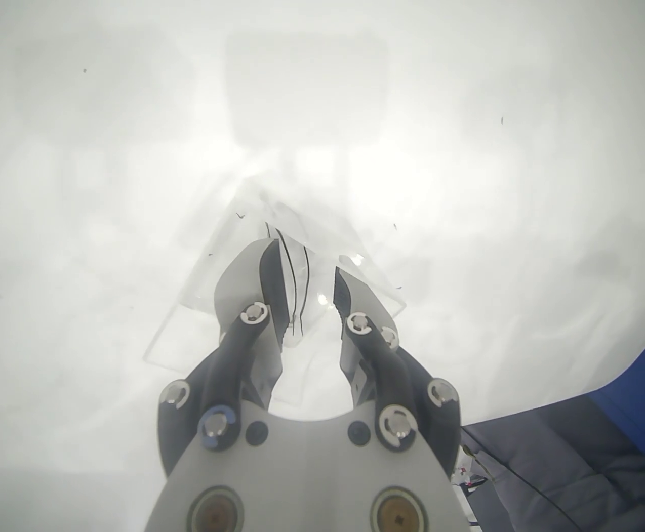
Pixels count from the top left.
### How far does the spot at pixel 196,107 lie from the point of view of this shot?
0.104 metres

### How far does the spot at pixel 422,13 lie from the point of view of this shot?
0.100 metres

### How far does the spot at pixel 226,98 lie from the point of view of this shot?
0.104 metres

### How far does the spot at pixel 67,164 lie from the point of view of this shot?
0.104 metres

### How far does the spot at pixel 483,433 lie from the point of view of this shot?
0.525 metres

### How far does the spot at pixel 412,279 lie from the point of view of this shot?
0.173 metres

